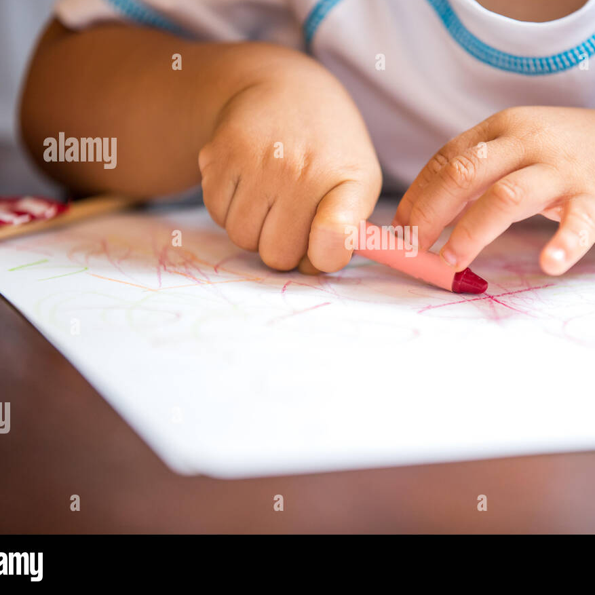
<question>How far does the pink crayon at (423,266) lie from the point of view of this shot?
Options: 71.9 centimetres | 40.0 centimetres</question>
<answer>40.0 centimetres</answer>
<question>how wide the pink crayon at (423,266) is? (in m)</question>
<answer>0.010 metres</answer>
